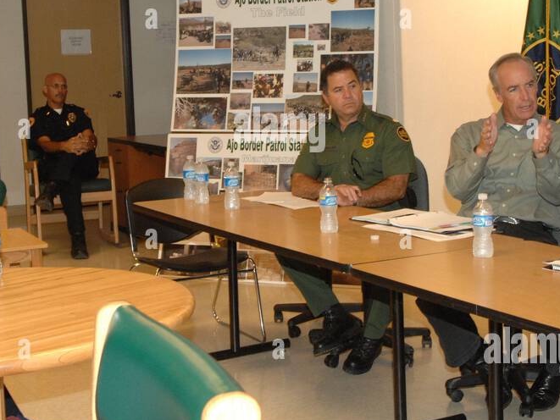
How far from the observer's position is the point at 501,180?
175 inches

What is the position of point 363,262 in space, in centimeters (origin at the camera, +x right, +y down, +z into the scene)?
(29, 18, 343)

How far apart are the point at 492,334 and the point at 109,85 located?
24.3 feet

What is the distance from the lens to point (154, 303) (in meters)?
2.85

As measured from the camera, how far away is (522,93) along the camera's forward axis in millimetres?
4370

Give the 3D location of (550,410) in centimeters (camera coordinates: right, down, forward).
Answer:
(111, 82, 413)

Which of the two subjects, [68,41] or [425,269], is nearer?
[425,269]

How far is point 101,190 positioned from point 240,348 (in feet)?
11.6

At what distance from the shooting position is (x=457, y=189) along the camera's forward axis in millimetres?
4442

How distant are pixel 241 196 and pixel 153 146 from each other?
258 centimetres

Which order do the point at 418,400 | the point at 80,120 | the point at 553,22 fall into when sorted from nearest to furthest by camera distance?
the point at 418,400
the point at 553,22
the point at 80,120

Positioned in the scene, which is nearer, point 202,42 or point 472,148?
point 472,148

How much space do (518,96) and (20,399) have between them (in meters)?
2.59

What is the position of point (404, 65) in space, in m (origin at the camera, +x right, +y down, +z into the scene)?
(0.85, -0.98, 6.77)

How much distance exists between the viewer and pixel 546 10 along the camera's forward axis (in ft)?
18.1

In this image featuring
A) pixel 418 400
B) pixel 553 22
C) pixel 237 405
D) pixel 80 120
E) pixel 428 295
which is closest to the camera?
pixel 237 405

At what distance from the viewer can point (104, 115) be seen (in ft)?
34.4

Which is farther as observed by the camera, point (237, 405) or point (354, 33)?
point (354, 33)

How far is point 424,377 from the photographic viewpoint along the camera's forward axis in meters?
4.65

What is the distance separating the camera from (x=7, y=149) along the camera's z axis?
32.8 ft

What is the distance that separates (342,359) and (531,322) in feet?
8.07

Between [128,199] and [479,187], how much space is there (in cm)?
187

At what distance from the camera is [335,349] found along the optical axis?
4.95m
